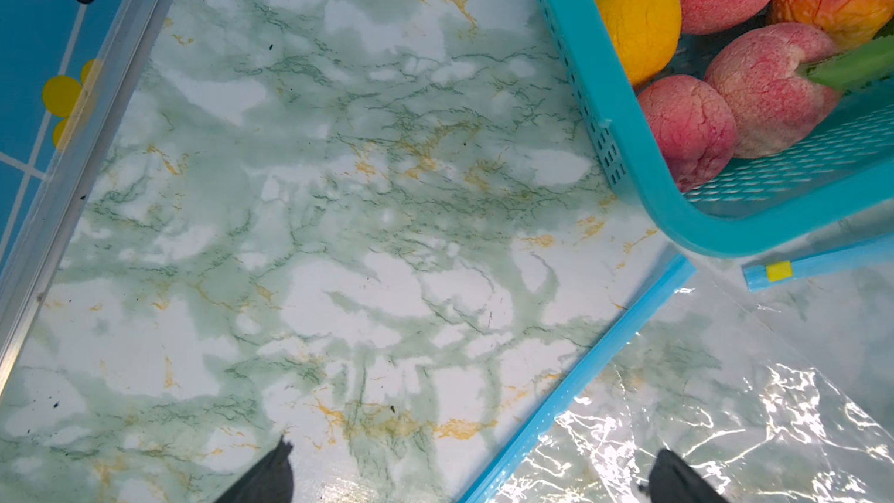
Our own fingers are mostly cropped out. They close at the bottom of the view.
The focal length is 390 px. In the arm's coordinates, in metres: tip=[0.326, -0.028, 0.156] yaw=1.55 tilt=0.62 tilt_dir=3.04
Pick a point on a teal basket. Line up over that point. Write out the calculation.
Teal basket: at (764, 199)
Spot straight below the gripper: (451, 374)
Error right in the image ≈ 0.127 m
Error up in the image ≈ 0.078 m
Image right, in the arm's axes = (cos(yaw), sin(yaw)) = (cos(1.55), sin(1.55)) = (0.021, 1.000)
Image up, in the arm's axes = (-sin(yaw), cos(yaw)) = (-1.000, 0.021)
Move = error right * image right + error up * image up = 0.127 * (0.021, 1.000) + 0.078 * (-1.000, 0.021) = (-0.075, 0.129) m
Target = tip + move = (0.326, -0.028) + (-0.075, 0.129) = (0.251, 0.101) m
Length of the move = sqrt((-0.075)^2 + 0.129^2) = 0.149 m
Lined up to begin with (within 0.02 m)? 0.149 >= 0.02, so no
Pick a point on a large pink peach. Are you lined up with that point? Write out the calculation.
Large pink peach: at (780, 104)
Spot straight below the gripper: (451, 374)
Error right in the image ≈ 0.166 m
Error up in the image ≈ 0.132 m
Image right, in the arm's axes = (cos(yaw), sin(yaw)) = (cos(1.55), sin(1.55)) = (0.021, 1.000)
Image up, in the arm's axes = (-sin(yaw), cos(yaw)) = (-1.000, 0.021)
Move = error right * image right + error up * image up = 0.166 * (0.021, 1.000) + 0.132 * (-1.000, 0.021) = (-0.129, 0.169) m
Target = tip + move = (0.326, -0.028) + (-0.129, 0.169) = (0.197, 0.141) m
Length of the move = sqrt((-0.129)^2 + 0.169^2) = 0.213 m
Lined up (within 0.02 m)? 0.213 >= 0.02, so no
